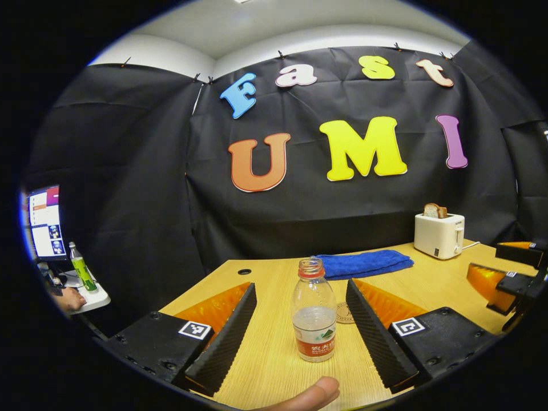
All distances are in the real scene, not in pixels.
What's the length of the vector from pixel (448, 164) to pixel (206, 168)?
It's about 1065 millimetres.
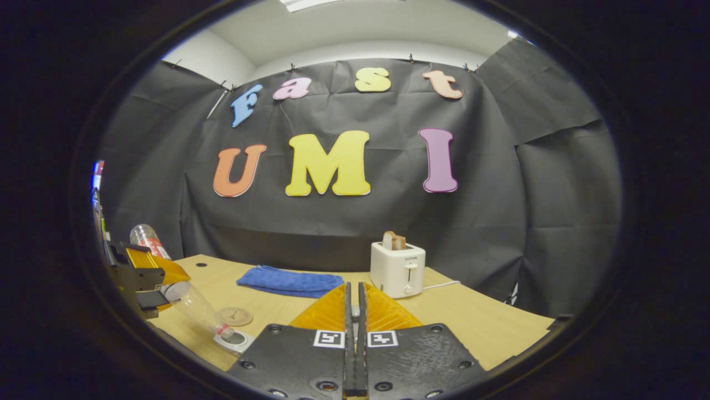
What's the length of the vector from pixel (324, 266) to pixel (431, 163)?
It's about 613 millimetres.
